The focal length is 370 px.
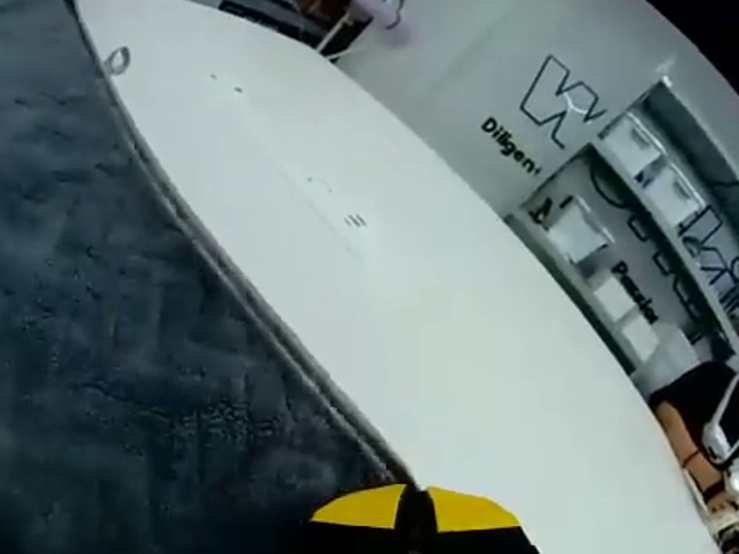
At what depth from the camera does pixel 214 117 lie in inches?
10.16

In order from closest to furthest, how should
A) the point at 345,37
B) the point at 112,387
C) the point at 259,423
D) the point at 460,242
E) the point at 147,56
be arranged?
the point at 112,387, the point at 259,423, the point at 147,56, the point at 460,242, the point at 345,37

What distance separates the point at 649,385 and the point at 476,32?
2313 mm

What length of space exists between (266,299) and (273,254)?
0.114 ft

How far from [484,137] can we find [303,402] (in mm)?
2478

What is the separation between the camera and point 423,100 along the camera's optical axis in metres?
2.327

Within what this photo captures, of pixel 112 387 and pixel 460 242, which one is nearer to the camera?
pixel 112 387

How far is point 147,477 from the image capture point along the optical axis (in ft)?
0.264

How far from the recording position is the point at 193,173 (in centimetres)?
19.5

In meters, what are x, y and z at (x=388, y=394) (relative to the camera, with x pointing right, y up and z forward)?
(0.009, -0.057, 0.173)

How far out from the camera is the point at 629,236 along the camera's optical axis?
1.951 metres

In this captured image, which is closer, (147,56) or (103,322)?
(103,322)

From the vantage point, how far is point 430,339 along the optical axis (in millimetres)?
234

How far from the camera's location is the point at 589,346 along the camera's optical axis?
56.8 cm

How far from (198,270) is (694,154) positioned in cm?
250.0

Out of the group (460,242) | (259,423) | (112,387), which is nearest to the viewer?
(112,387)

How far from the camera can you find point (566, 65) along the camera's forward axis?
189.7 cm

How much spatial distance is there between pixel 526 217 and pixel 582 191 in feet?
2.278

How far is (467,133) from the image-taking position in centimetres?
230.7

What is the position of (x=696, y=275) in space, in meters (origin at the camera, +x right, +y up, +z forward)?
(1.592, 0.066, 1.301)

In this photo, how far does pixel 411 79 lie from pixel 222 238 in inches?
99.69

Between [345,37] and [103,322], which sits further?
[345,37]

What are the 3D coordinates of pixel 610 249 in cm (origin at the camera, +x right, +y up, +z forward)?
(154.2, 22.2, 203.0)
